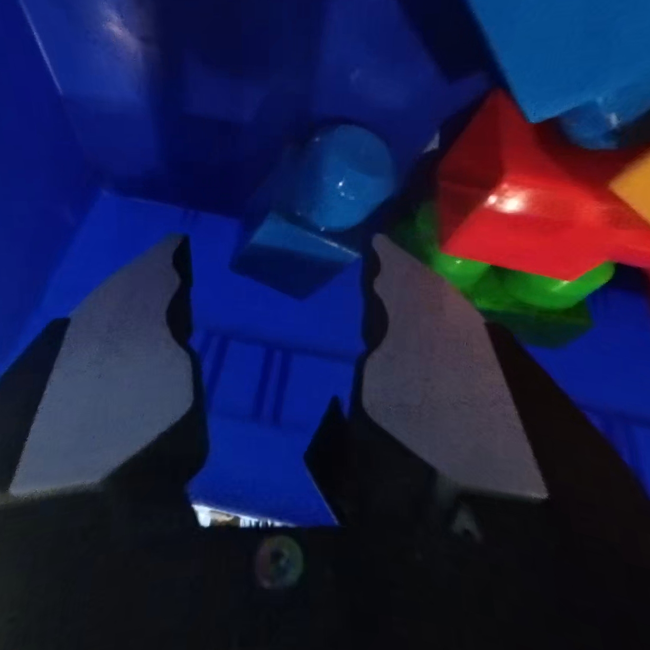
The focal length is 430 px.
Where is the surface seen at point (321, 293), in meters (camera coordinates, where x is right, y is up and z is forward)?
(-0.002, 0.013, 0.160)

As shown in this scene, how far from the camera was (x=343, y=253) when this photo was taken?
126 millimetres

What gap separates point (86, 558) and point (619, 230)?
0.117 meters

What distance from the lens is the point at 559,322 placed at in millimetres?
145

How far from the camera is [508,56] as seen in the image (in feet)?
0.220

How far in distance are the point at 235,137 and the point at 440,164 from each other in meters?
0.065

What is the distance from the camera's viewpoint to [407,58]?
100mm

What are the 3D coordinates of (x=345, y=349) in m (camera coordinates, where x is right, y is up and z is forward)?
(0.006, -0.007, 0.155)

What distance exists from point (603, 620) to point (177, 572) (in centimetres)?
4.9

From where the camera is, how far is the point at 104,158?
142mm

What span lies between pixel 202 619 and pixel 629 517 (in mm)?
57

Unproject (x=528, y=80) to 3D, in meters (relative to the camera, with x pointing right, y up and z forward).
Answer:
(0.034, 0.041, 0.071)

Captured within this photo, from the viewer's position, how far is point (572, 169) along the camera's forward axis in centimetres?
9.5

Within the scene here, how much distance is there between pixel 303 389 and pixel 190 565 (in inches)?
3.82

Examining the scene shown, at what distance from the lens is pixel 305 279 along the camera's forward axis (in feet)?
0.462

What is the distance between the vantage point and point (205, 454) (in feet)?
0.261

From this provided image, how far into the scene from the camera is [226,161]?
0.138 meters
